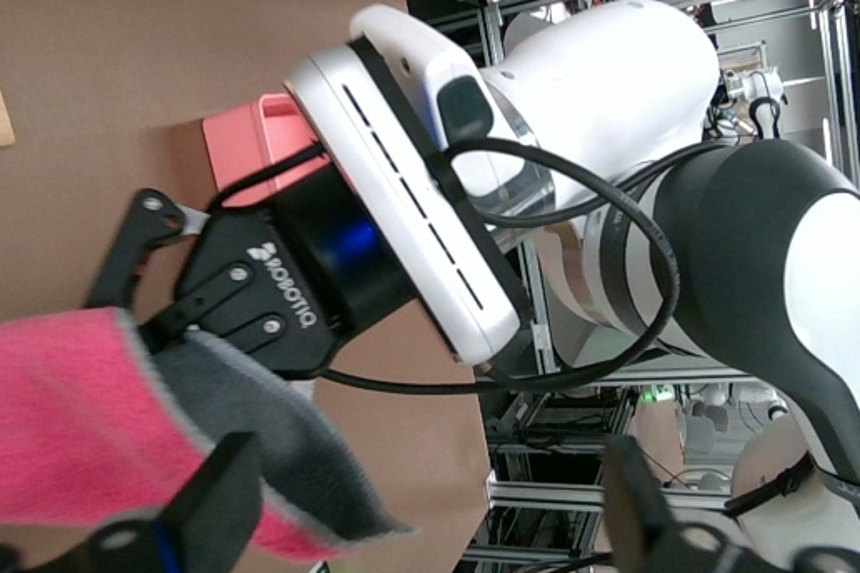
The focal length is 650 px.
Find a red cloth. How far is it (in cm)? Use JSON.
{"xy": [60, 430], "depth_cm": 21.1}
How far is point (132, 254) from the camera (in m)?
0.238
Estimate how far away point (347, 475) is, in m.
0.230
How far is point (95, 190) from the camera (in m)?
0.670
